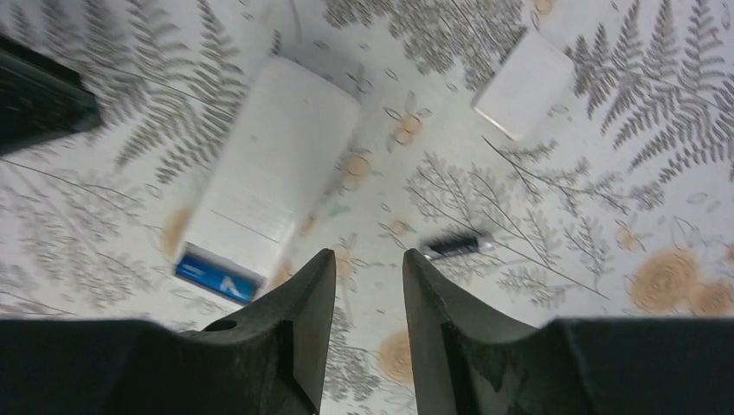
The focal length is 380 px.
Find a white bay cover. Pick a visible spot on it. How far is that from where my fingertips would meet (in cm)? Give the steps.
Where the fingertips would meet: pixel (368, 257), depth ≈ 14.9 cm
White bay cover: pixel (524, 84), depth ≈ 19.5 cm
Forward = object depth − fingertip depth = 19.5 − 14.9 = 4.6 cm
Right of the fingertips ≈ 8.1 cm
Down from the fingertips ≈ -8.5 cm
Distance = √(forward² + right² + down²) = √(4.6² + 8.1² + (-8.5)²) = 12.6 cm
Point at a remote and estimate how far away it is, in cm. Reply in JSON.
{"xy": [278, 165], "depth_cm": 18.3}
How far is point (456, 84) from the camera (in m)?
0.20
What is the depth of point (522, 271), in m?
0.23
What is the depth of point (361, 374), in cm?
24.2
